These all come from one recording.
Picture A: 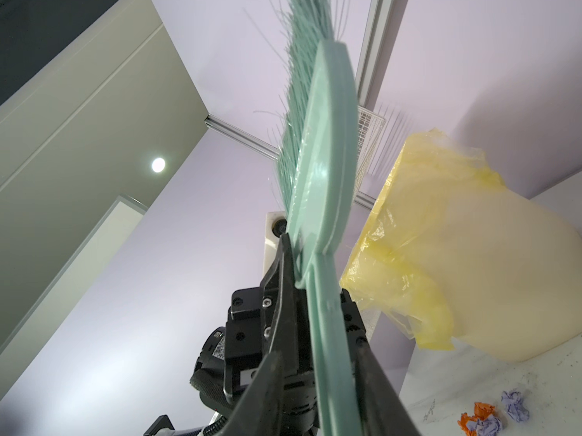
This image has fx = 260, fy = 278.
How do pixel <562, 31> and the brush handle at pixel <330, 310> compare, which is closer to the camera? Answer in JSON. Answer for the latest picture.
{"estimate": "brush handle at pixel <330, 310>"}
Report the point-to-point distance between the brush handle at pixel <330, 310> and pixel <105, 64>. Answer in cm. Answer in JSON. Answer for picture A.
{"estimate_cm": 212.6}
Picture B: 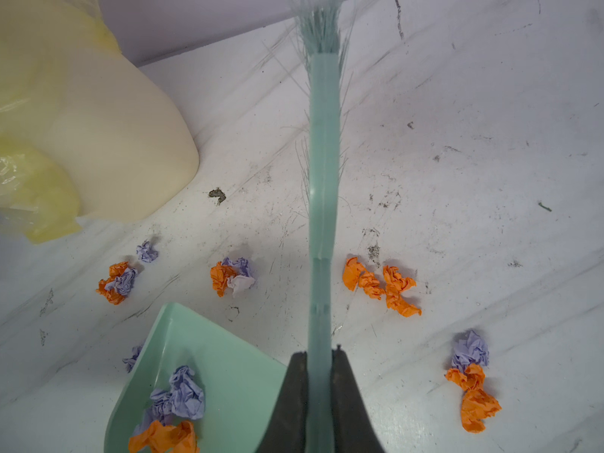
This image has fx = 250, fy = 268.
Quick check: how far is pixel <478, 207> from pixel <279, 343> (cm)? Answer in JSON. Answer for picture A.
{"estimate_cm": 28.8}
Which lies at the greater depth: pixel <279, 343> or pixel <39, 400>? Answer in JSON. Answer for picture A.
{"estimate": "pixel <39, 400>"}
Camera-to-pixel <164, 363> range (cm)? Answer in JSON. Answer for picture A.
{"estimate_cm": 81.1}
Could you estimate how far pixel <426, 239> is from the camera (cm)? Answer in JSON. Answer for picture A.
{"estimate_cm": 29.2}
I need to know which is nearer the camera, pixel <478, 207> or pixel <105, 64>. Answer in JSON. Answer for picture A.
{"estimate": "pixel <478, 207>"}
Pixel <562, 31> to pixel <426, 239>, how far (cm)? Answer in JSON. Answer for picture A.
{"estimate_cm": 29.6}
